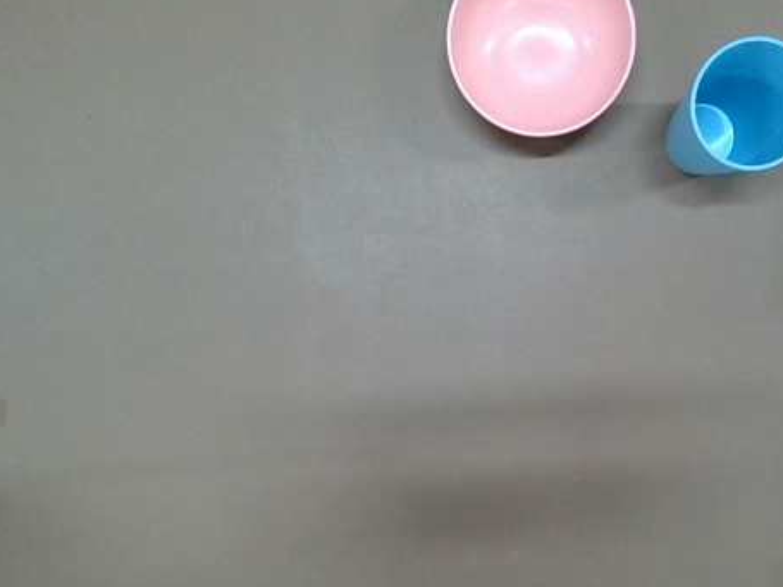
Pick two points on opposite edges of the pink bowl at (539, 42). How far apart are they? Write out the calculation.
Actual span ≈ 13.5 cm
Edges: (448, 48), (634, 48)
Span in the image = 634 - 448 = 186 px
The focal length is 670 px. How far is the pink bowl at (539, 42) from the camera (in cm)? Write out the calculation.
Distance from the camera = focal length × actual span / span in the image = 670 × 13.5 / 186 = 48.6 cm
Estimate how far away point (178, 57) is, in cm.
53.0
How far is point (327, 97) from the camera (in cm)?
53.3
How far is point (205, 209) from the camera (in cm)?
54.4
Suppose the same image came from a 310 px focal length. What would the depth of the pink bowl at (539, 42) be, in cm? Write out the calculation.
Distance from the camera = focal length × actual span / span in the image = 310 × 13.5 / 186 = 22.5 cm
